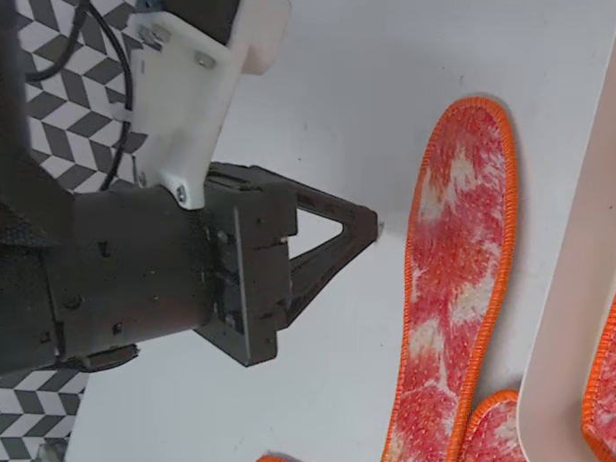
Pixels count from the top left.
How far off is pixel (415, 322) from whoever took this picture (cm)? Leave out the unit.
31.3
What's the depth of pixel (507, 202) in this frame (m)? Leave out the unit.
0.285
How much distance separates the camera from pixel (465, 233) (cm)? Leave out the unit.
30.1
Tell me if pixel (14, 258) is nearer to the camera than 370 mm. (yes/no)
yes
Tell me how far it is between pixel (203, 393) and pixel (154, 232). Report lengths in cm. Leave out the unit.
25.5
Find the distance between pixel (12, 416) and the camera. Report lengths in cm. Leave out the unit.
65.5
